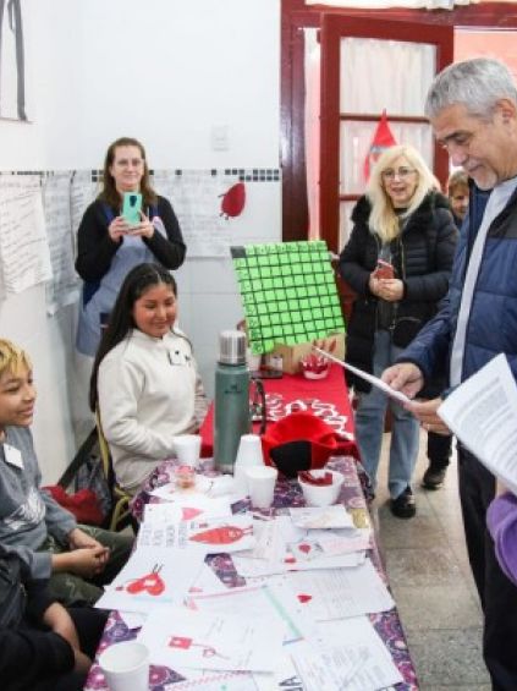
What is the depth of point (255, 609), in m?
1.402
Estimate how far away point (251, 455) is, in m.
1.877
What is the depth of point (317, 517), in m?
1.727
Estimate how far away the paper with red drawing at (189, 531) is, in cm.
167.0
